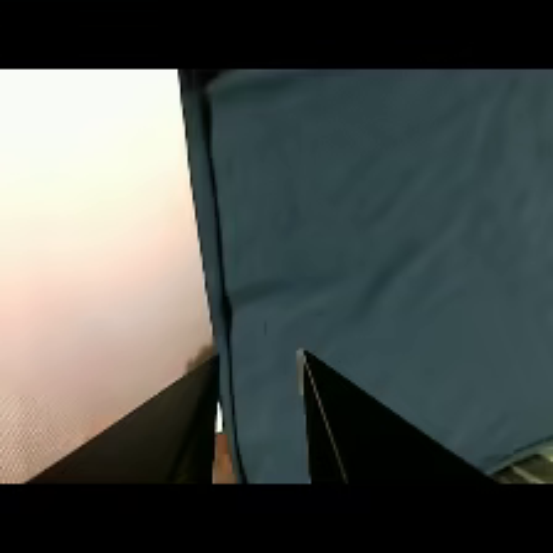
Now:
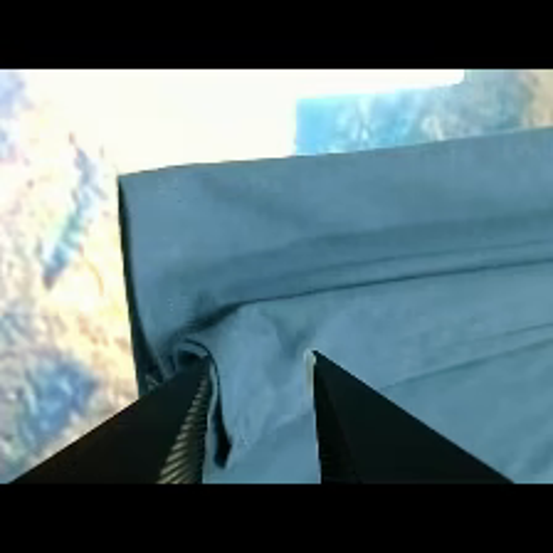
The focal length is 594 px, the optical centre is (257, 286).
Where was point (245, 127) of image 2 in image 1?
out of view
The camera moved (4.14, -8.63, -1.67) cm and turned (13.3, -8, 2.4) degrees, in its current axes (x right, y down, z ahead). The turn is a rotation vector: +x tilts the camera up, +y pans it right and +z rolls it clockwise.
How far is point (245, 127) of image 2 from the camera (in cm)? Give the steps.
Match in image 1: out of view, so can't triangulate
Depth ≈ 24.0 cm
